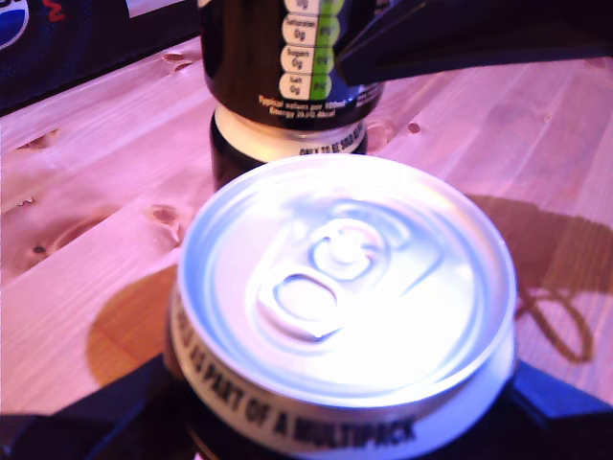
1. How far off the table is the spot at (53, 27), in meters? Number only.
0.048
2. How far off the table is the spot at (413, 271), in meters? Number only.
0.139
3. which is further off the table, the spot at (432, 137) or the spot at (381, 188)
spot at (381, 188)
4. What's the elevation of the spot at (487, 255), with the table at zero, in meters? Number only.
0.143
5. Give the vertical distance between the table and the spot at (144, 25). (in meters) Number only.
0.027
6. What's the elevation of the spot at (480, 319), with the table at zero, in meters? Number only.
0.141
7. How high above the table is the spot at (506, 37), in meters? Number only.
0.153
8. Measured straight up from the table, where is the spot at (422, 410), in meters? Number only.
0.142
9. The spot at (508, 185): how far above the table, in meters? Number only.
0.000
